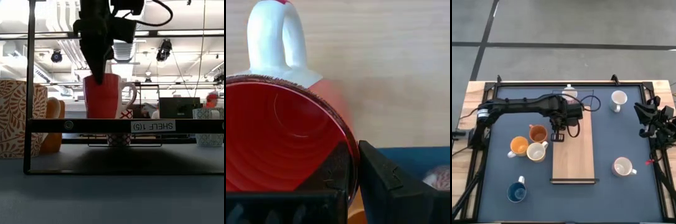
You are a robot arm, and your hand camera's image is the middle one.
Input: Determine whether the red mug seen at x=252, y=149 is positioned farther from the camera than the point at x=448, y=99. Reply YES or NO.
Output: NO
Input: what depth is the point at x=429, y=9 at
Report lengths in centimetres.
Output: About 17.0 cm from the camera.
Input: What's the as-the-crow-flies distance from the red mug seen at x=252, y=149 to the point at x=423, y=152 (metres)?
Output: Roughly 0.190 m.
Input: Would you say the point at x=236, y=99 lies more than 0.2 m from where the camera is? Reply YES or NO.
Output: NO
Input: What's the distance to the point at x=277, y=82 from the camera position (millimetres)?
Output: Maybe 79 mm.
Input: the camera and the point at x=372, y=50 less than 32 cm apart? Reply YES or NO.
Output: YES
